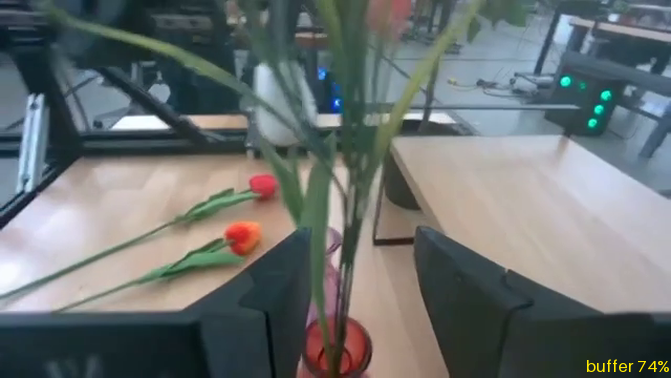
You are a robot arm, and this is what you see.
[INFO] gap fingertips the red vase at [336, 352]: 117 millimeters
